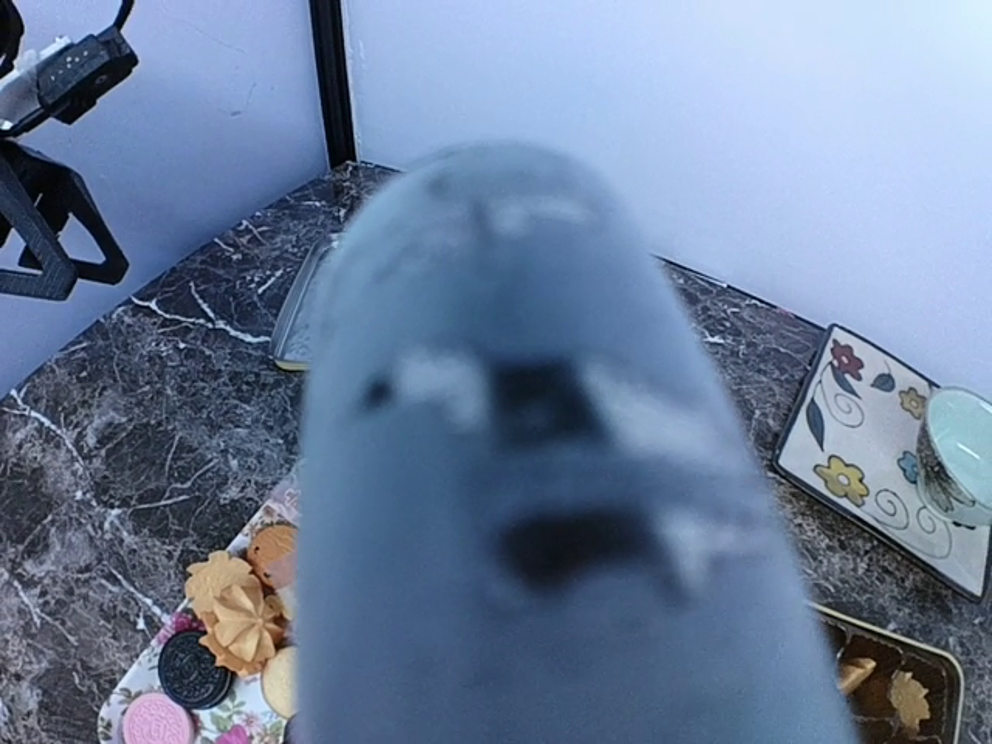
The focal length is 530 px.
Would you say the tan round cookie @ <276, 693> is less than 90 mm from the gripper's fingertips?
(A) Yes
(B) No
(B)
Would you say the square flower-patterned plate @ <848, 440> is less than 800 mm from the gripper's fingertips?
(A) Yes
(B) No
(A)
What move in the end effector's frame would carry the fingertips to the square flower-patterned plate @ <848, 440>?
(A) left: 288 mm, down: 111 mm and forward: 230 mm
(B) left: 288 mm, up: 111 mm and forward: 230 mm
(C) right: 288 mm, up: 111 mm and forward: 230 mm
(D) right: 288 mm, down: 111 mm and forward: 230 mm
(D)
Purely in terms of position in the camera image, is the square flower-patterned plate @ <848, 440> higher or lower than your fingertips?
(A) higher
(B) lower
(A)
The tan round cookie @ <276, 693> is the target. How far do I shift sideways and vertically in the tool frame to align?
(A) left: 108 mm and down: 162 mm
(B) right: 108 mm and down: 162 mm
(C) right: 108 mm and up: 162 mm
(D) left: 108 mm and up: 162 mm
(A)
